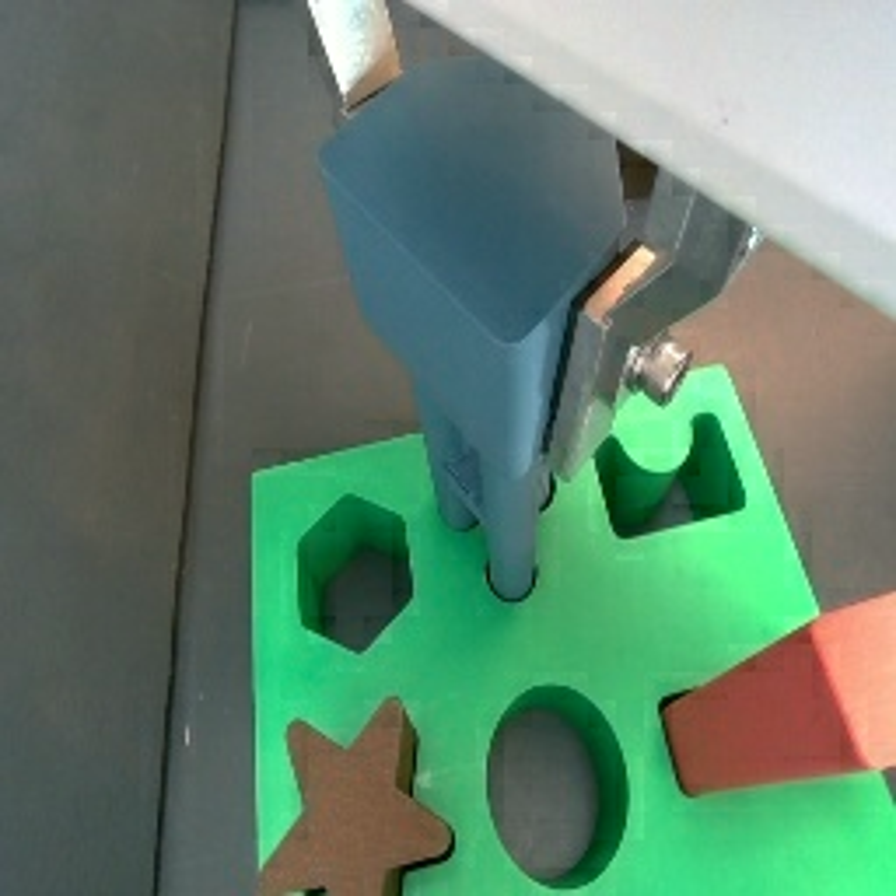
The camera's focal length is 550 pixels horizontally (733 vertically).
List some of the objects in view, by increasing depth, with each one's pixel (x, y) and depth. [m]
- red block: [817, 701]; 0.122 m
- brown star block: [358, 831]; 0.155 m
- green shape sorter board: [670, 561]; 0.231 m

